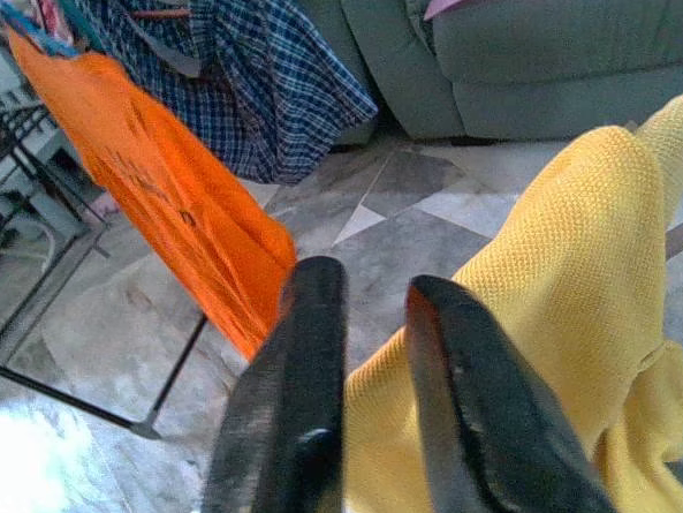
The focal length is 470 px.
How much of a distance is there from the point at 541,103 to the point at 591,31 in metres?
0.19

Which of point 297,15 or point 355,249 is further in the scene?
point 355,249

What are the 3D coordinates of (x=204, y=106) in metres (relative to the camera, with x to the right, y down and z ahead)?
(-0.222, -0.242, 0.752)

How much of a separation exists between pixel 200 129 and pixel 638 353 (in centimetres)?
74.4

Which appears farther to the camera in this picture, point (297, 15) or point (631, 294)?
point (297, 15)

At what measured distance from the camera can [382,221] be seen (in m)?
1.18

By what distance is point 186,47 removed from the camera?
0.69m

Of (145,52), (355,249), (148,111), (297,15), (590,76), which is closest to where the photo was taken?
(148,111)

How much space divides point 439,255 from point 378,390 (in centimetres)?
97.0

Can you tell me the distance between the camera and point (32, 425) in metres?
1.17

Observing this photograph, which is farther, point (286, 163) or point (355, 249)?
point (355, 249)

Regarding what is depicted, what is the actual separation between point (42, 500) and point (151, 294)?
0.54 metres

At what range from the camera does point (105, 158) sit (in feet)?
1.96

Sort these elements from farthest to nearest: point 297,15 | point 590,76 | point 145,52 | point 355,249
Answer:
point 355,249 > point 590,76 > point 145,52 > point 297,15

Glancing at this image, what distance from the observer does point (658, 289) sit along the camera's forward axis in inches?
5.90

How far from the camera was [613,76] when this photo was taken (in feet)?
3.00

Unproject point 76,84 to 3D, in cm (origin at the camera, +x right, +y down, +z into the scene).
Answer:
(-27.0, -17.5, 47.3)

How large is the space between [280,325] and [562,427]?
0.04 meters

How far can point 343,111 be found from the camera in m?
0.69

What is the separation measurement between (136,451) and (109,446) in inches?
3.18

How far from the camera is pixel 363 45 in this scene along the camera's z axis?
110.1cm

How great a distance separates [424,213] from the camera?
1.15 meters

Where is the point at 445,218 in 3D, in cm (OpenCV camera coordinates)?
(24.8, -9.1, 111.7)
